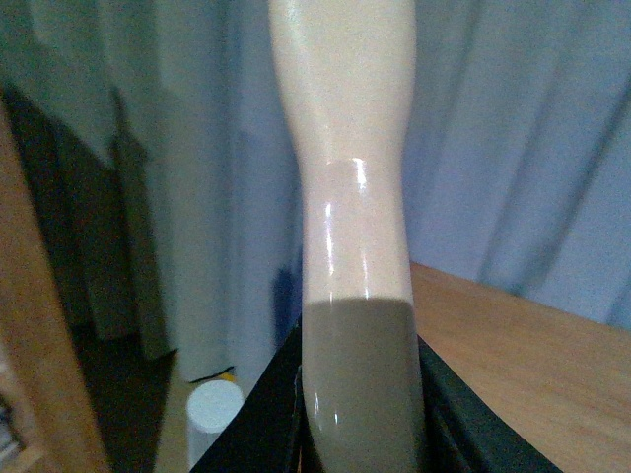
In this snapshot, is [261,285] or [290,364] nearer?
[290,364]

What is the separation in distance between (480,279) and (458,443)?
0.640m

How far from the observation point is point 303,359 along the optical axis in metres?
0.079

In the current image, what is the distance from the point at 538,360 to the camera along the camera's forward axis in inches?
19.79

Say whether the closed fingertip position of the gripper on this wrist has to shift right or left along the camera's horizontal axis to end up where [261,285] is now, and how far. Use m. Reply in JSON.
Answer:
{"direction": "left", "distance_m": 0.106}

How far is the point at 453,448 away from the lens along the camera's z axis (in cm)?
6.3

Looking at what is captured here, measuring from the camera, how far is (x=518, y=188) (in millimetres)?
569

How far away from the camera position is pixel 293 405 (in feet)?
0.223

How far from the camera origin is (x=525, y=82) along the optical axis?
0.512 m

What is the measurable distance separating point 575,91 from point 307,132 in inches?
21.31

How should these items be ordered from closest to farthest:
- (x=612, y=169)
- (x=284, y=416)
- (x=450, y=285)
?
(x=284, y=416), (x=612, y=169), (x=450, y=285)

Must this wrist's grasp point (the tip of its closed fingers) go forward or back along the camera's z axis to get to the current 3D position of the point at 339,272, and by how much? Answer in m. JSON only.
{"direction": "back", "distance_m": 0.022}

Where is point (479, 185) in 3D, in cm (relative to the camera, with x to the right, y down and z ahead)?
(24.9, -8.4, 59.4)

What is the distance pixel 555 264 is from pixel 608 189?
0.416 feet

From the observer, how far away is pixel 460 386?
0.241 feet

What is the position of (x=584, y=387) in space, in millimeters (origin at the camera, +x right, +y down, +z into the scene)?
(320, 175, 463)

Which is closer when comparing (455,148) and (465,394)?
(465,394)

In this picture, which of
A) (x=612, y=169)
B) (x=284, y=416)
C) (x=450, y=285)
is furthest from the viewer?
(x=450, y=285)

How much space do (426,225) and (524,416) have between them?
328 mm

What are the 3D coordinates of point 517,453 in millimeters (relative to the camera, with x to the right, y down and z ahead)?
(31, 33, 60)

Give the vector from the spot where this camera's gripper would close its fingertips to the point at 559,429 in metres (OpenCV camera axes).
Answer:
(0.247, 0.175, 0.306)

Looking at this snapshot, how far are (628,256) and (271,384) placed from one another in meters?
0.637

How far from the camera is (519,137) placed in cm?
54.1

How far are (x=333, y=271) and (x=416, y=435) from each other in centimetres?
3.4

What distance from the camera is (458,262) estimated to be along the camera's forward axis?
65.8 cm

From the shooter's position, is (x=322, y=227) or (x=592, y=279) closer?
(x=322, y=227)

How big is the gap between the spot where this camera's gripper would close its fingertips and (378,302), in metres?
0.027
